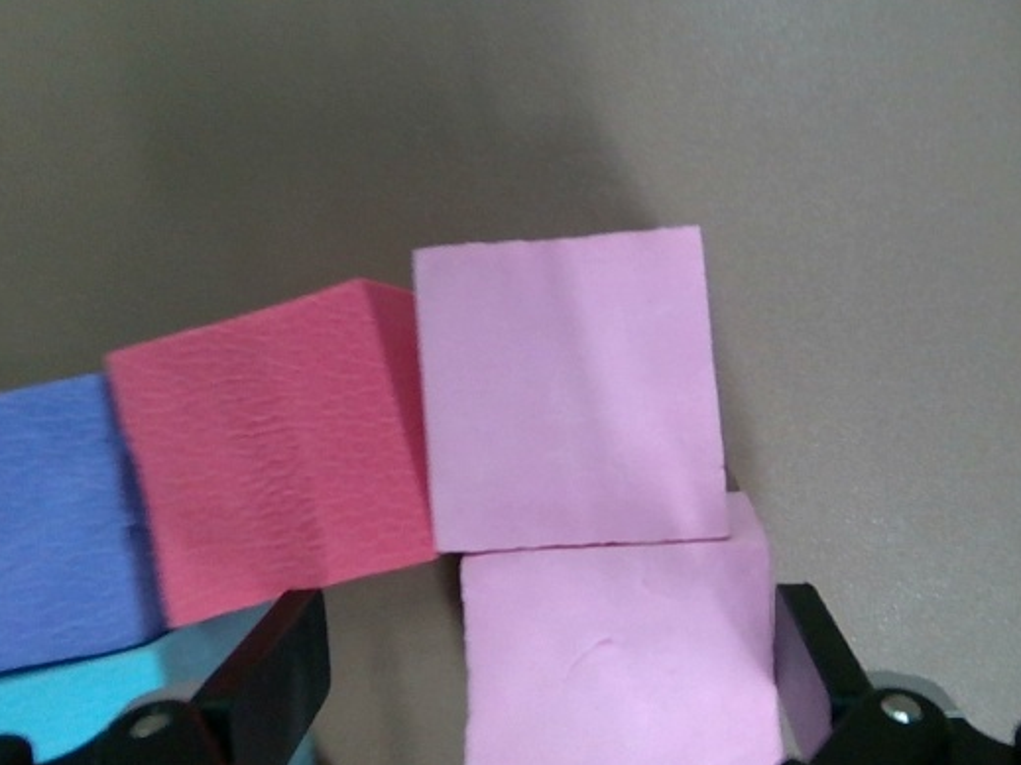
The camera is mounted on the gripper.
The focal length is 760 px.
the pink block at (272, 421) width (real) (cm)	6
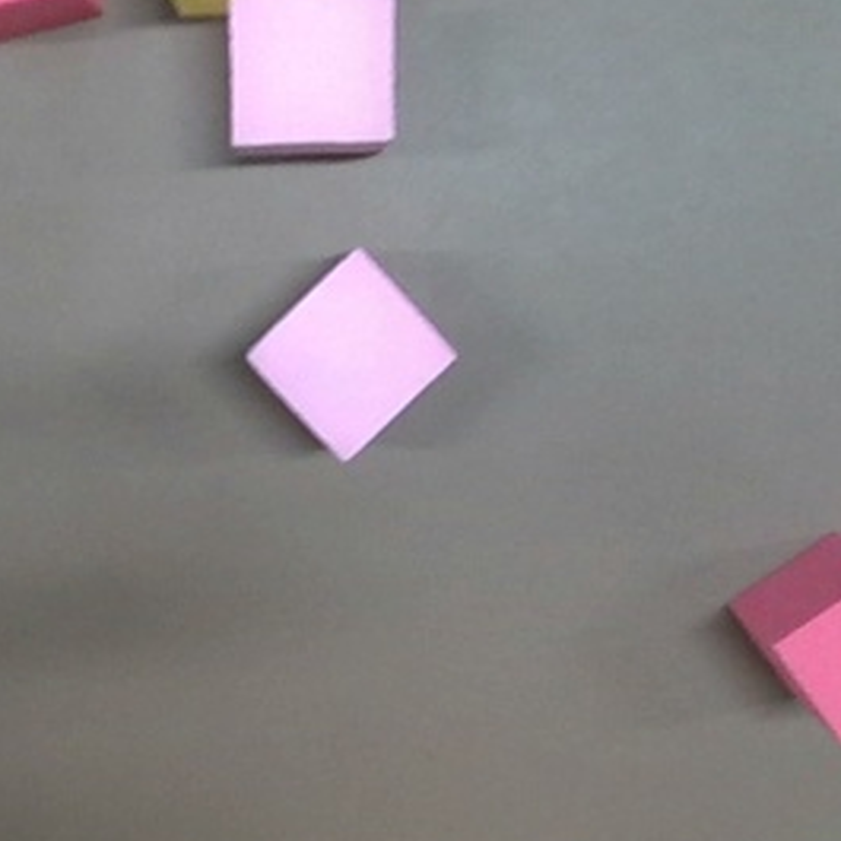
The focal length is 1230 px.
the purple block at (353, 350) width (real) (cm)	6
